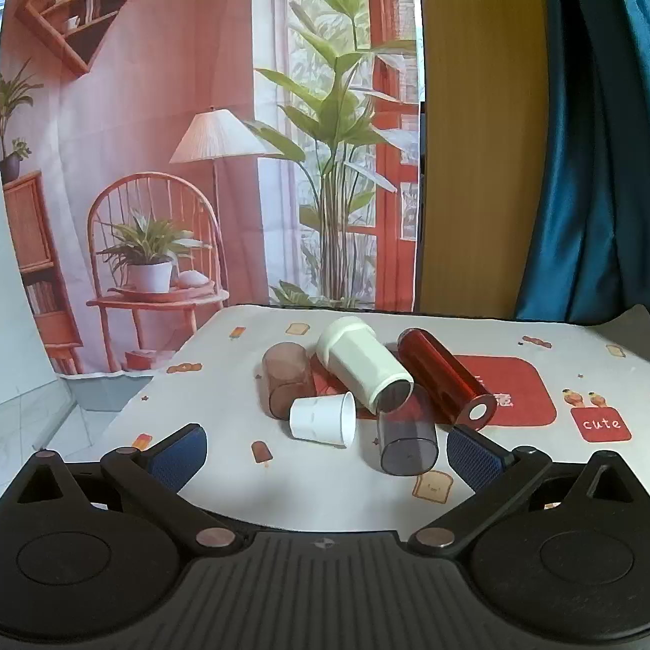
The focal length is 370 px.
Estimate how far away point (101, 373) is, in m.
1.089
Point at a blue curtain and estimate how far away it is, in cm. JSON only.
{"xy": [622, 164], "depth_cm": 44.4}
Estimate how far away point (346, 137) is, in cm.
77.8
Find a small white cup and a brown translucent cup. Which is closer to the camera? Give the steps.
Small white cup: at (323, 417), depth ~ 41.3 cm
Brown translucent cup: at (287, 378), depth ~ 46.6 cm
Comparison: 41.3 < 46.6
Answer: small white cup
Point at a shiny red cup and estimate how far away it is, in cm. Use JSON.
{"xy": [446, 383], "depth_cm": 46.6}
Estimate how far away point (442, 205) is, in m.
0.800
